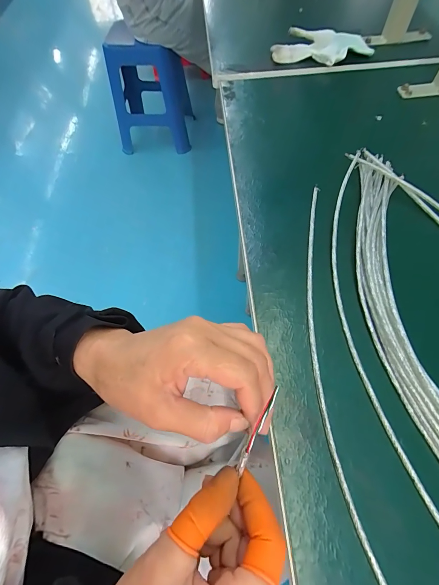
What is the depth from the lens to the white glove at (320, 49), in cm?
50.8
